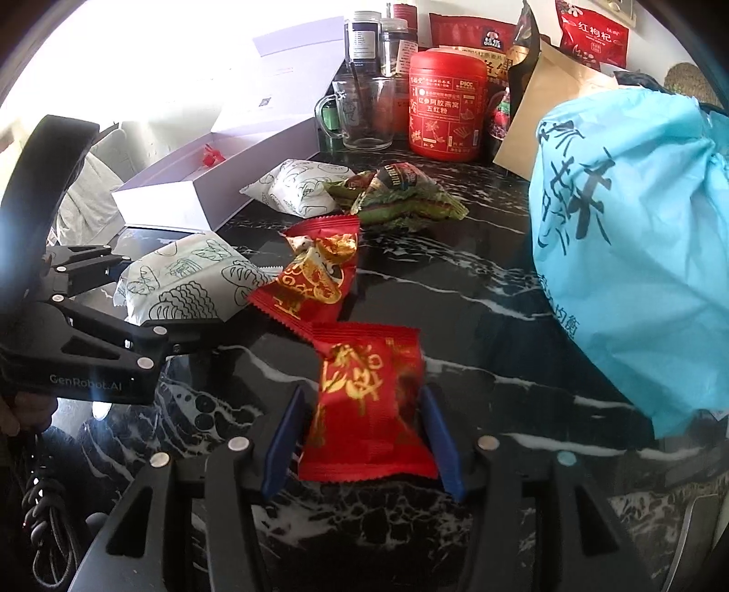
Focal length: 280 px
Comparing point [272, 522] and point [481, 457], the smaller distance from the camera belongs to point [481, 457].
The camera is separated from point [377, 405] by 10.1 centimeters.
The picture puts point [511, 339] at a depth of 14.5 centimeters.
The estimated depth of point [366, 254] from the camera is 19.6 centimeters.
